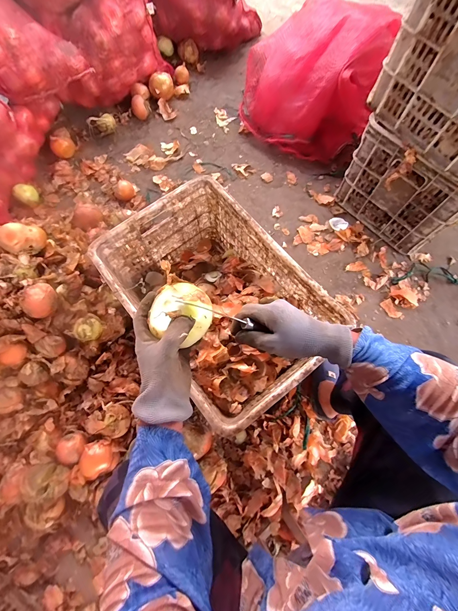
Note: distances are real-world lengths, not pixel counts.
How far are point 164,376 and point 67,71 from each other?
45.78 inches

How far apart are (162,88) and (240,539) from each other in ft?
5.031

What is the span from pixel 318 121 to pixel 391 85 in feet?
1.124

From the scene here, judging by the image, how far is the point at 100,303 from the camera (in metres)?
0.744

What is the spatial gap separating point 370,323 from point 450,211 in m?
0.352

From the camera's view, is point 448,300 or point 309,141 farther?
point 309,141

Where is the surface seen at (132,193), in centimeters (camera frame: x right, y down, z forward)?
(-35.2, -40.9, 96.0)

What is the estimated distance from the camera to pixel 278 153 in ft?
3.322

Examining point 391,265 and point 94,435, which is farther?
point 391,265

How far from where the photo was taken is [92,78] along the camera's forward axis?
986mm

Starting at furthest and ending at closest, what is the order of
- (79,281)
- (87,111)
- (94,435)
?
(87,111) → (79,281) → (94,435)

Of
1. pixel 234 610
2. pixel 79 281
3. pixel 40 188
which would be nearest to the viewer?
pixel 234 610

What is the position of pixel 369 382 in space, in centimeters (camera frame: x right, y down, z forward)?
(16.8, 9.3, 31.4)

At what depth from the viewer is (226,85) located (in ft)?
3.792

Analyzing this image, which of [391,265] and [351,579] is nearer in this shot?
[351,579]

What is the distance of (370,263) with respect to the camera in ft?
2.865

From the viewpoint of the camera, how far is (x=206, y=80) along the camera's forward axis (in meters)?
1.180

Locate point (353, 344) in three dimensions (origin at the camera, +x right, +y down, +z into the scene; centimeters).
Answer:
(14.5, 4.5, 30.6)

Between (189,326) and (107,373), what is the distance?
0.528 m

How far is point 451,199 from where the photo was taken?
64.9 cm

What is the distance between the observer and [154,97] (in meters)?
1.086

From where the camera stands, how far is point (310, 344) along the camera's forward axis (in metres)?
0.311

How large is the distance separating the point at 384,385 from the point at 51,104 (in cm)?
144.1
